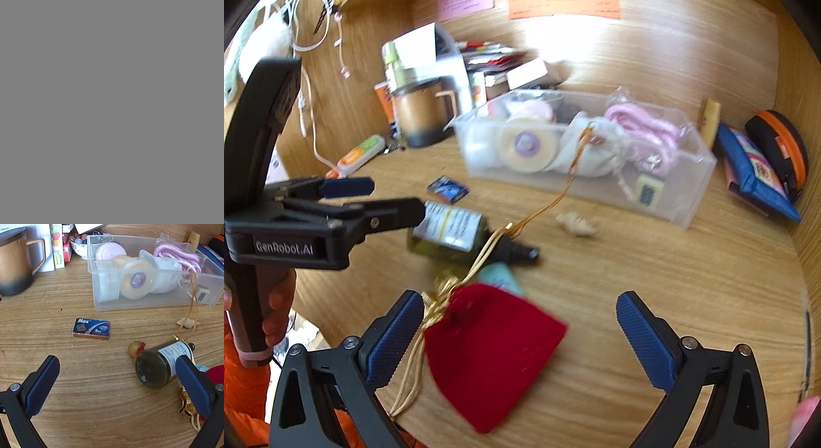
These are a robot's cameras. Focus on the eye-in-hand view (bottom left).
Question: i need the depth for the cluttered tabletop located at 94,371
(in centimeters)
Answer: 15.6

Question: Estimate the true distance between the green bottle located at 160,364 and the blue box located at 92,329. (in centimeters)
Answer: 10.3

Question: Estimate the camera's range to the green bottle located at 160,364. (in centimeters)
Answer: 11.7

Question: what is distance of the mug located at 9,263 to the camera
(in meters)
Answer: 0.180

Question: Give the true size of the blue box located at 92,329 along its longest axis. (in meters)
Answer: 0.048

